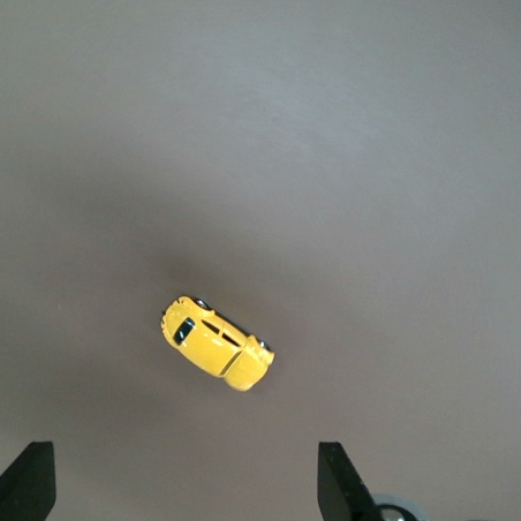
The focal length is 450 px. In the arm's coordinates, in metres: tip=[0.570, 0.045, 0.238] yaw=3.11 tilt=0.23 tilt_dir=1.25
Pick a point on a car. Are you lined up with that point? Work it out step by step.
Car: pixel (217, 344)
Where the gripper would land: (221, 268)
Offset right in the image: about -0.003 m
Offset up in the image: about -0.055 m
Image right, in the arm's axes = (cos(yaw), sin(yaw)) = (cos(3.11), sin(3.11)) = (-1.000, 0.032)
Image up, in the arm's axes = (-sin(yaw), cos(yaw)) = (-0.032, -1.000)
Move = offset right * image right + offset up * image up = -0.003 * (-1.000, 0.032) + (-0.055) * (-0.032, -1.000) = (0.005, 0.055) m
New position = tip + move = (0.570, 0.045) + (0.005, 0.055) = (0.575, 0.100) m
Distance to move = sqrt(0.005^2 + 0.055^2) = 0.055 m
Lined up (within 0.02 m)? 0.055 >= 0.02, so no
